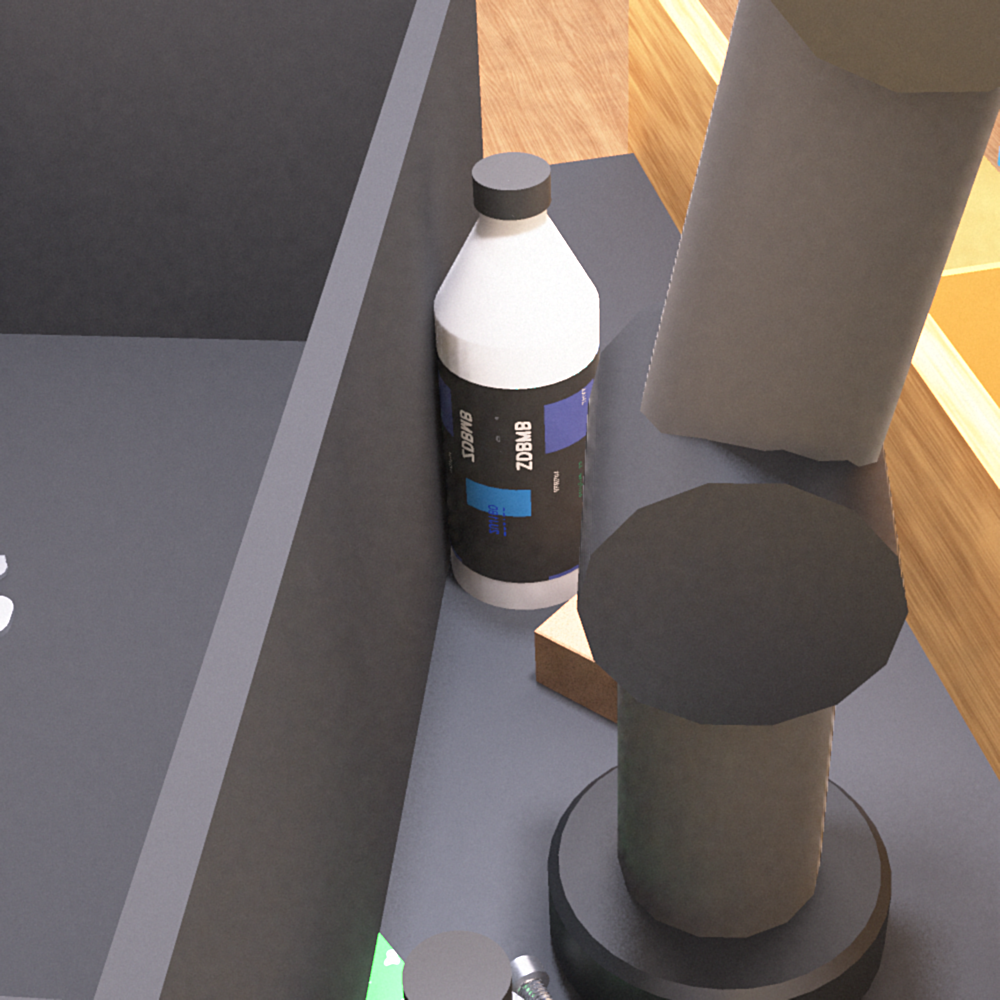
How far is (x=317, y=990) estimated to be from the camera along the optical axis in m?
0.576

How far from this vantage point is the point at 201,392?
3.141ft

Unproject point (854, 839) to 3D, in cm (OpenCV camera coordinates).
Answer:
(12.4, 11.9, 67.1)

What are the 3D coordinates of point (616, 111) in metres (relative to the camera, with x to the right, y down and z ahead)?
(0.173, -0.575, 2.843)

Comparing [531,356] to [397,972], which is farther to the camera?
[531,356]

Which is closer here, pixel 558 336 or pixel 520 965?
pixel 520 965

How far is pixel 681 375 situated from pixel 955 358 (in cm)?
27.4

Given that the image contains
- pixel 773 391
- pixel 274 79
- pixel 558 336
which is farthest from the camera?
pixel 274 79

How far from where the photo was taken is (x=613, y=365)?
22.92 inches

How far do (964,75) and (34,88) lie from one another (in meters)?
0.595

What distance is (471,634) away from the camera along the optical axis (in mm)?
814

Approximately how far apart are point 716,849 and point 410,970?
0.131 meters

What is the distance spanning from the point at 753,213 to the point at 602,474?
9.8 centimetres

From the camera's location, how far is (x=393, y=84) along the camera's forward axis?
0.733m

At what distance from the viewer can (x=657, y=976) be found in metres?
0.628

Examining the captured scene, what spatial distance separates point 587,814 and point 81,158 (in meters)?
0.443

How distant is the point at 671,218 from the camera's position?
108.0cm

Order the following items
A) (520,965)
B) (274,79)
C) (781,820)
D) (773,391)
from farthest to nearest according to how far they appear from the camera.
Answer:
(274,79)
(520,965)
(781,820)
(773,391)

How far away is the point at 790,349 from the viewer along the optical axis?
1.617 feet

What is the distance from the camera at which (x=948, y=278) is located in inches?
78.27

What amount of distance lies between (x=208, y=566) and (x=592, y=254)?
317mm

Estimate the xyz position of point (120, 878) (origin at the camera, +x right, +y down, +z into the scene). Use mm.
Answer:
(-141, 140, 711)
